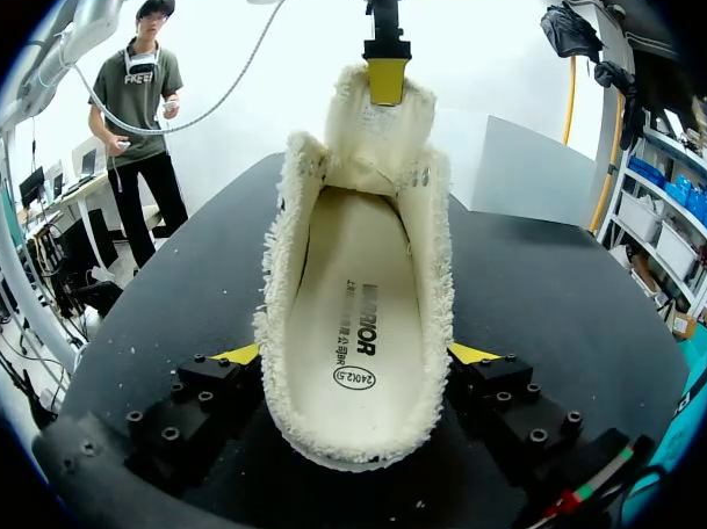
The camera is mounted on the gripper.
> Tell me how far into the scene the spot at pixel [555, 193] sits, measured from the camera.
0.289 m.
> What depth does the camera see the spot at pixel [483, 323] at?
0.151 m.
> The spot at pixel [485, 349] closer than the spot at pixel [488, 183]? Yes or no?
Yes.
